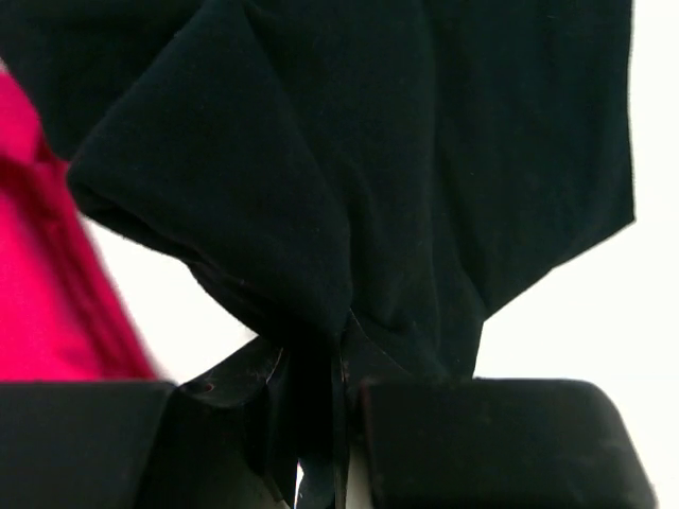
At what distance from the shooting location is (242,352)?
0.309 ft

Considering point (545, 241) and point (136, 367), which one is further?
point (545, 241)

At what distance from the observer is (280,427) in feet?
0.278

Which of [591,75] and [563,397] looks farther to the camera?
[591,75]

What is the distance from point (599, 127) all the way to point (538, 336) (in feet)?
0.490

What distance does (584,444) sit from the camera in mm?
30

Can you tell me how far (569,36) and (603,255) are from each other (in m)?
0.152

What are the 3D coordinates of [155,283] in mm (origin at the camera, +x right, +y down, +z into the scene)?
(-91, 11, 209)

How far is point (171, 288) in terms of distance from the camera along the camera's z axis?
212mm

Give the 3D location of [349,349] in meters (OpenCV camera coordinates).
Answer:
(0.003, 0.020, 0.096)

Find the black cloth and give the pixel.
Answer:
(350, 171)

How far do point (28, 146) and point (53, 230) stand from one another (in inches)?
1.33

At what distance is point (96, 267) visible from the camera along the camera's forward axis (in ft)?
0.627

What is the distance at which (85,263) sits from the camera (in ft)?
0.607

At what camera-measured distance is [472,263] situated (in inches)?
9.53

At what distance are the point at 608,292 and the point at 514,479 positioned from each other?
332mm

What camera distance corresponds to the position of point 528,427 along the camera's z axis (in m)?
0.031

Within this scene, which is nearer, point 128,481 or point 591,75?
point 128,481
